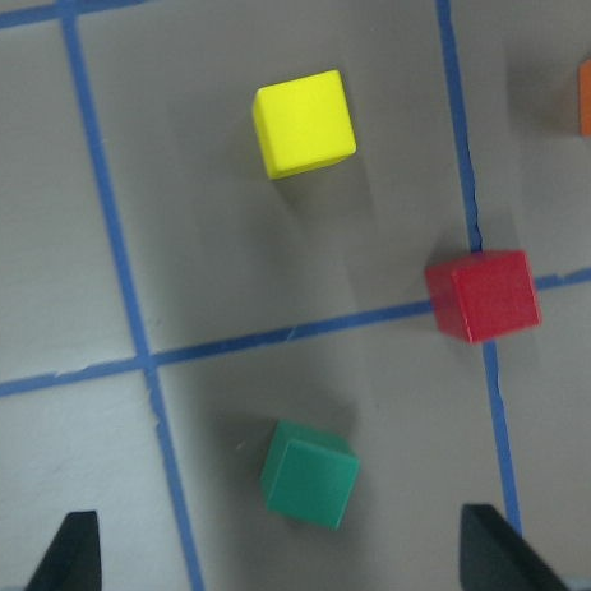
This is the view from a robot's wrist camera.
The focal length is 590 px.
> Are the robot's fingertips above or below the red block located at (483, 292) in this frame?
Below.
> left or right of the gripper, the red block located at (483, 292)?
Right!
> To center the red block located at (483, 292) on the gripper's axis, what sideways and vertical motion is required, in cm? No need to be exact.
Right: 14cm, up: 4cm.
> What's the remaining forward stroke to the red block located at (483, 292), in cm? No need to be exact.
21cm.
